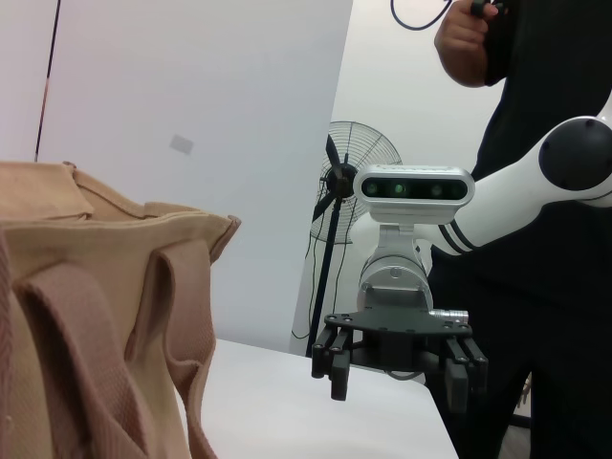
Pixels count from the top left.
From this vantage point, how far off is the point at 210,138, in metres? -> 0.880
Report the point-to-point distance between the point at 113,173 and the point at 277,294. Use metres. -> 0.313
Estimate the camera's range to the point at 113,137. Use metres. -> 0.873
